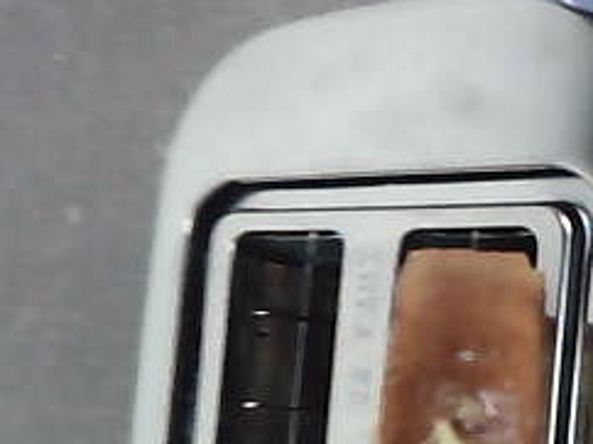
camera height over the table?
about 15.4 in
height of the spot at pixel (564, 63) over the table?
about 7.1 in
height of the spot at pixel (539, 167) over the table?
about 7.1 in
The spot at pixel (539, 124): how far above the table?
about 7.1 in
